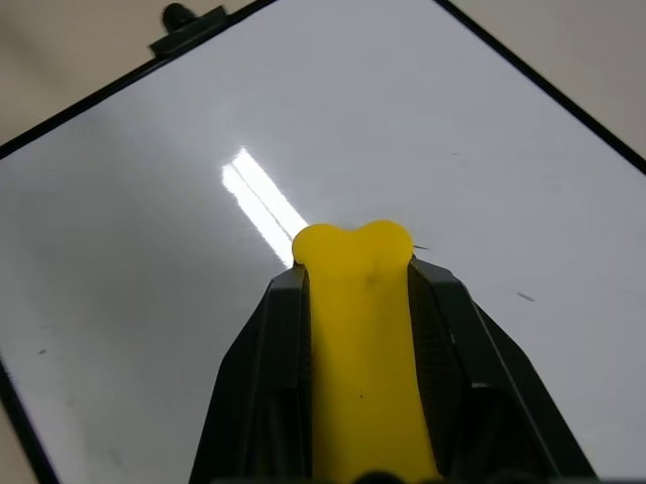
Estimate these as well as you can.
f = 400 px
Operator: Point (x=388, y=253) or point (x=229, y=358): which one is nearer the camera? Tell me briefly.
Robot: Point (x=229, y=358) is closer to the camera.
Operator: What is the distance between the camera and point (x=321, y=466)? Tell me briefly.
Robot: I'd estimate 3.2 in.
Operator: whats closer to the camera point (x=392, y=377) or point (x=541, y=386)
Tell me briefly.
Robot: Point (x=541, y=386) is in front.
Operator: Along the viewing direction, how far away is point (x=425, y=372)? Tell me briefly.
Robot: Maybe 3.1 in.
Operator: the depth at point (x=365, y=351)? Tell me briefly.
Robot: Estimated at 3.5 in.
